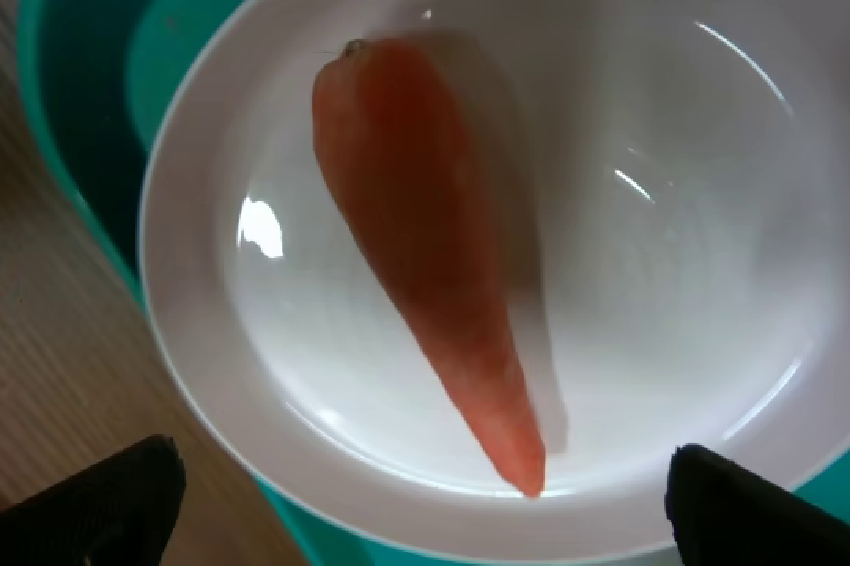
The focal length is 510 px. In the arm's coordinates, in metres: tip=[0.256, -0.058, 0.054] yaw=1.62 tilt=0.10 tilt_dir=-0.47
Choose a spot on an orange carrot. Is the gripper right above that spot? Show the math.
Orange carrot: at (425, 269)
Going straight down, the gripper lands at: (430, 342)
Error right in the picture ~ -0.001 m
Error up in the picture ~ 0.022 m
Picture right, in the arm's axes = (cos(yaw), sin(yaw)) = (cos(1.62), sin(1.62)) = (-0.049, 0.999)
Picture up, in the arm's axes = (-sin(yaw), cos(yaw)) = (-0.999, -0.049)
Move = error right * picture right + error up * picture up = -0.001 * (-0.049, 0.999) + 0.022 * (-0.999, -0.049) = (-0.022, -0.002) m
Goal = tip + move = (0.256, -0.058) + (-0.022, -0.002) = (0.234, -0.060) m
Distance to move = sqrt((-0.022)**2 + (-0.002)**2) = 0.022 m
Lined up (within 0.02 m)? 0.022 >= 0.02, so no
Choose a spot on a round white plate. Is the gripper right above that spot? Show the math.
Round white plate: at (709, 250)
Going straight down, the gripper lands at: (430, 342)
Error right in the picture ~ 0.070 m
Error up in the picture ~ 0.020 m
Picture right, in the arm's axes = (cos(yaw), sin(yaw)) = (cos(1.62), sin(1.62)) = (-0.049, 0.999)
Picture up, in the arm's axes = (-sin(yaw), cos(yaw)) = (-0.999, -0.049)
Move = error right * picture right + error up * picture up = 0.070 * (-0.049, 0.999) + 0.020 * (-0.999, -0.049) = (-0.023, 0.069) m
Goal = tip + move = (0.256, -0.058) + (-0.023, 0.069) = (0.233, 0.011) m
Distance to move = sqrt((-0.023)**2 + 0.069**2) = 0.073 m
Lined up (within 0.02 m)? 0.073 >= 0.02, so no
